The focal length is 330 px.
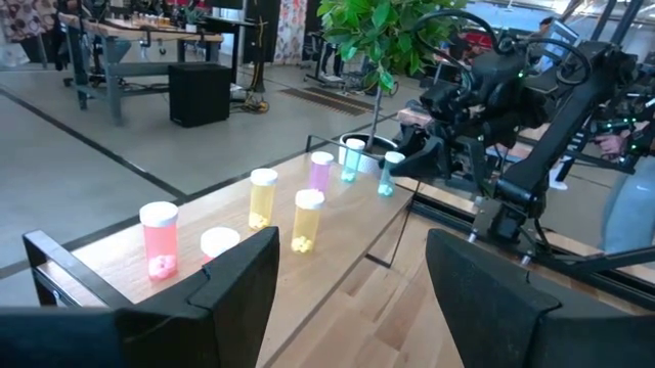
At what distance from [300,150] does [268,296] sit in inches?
126.77

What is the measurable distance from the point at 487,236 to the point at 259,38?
473.8cm

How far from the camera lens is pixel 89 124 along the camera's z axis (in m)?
2.975

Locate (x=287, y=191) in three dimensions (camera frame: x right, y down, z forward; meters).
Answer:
(-0.056, 0.006, 0.439)

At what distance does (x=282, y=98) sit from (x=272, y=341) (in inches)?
191.51

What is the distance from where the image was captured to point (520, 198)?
0.641 m

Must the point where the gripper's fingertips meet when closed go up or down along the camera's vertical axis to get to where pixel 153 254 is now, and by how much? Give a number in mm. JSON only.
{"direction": "down", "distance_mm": 34}

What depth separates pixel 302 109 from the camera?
451.2cm

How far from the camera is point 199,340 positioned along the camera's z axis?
5.1 cm

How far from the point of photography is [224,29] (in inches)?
155.96

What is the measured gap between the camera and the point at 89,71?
330.9cm

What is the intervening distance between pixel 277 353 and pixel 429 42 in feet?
1.627

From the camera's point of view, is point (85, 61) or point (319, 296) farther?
point (85, 61)

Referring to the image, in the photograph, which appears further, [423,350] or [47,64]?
[47,64]

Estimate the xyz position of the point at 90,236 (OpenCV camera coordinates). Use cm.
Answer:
(-125.2, 26.2, 171.9)

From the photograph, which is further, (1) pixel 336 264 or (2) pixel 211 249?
(1) pixel 336 264

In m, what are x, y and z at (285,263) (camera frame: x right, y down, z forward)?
(-0.042, 0.073, 0.315)

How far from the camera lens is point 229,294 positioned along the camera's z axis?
63 millimetres

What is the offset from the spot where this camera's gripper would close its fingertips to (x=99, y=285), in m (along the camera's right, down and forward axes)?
(-0.162, 0.046, 0.107)

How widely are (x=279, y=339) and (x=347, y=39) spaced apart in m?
0.487

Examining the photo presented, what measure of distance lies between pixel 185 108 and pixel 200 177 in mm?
1107

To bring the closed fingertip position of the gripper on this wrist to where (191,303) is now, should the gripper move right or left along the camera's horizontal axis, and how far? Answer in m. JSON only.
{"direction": "left", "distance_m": 0.035}

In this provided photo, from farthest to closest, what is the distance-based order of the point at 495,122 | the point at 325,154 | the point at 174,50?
the point at 174,50
the point at 495,122
the point at 325,154

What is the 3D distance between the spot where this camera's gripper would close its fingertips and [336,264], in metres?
0.224

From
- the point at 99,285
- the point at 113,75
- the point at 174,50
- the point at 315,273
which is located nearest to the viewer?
the point at 99,285

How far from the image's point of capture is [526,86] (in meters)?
0.451

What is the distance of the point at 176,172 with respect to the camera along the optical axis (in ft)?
8.159
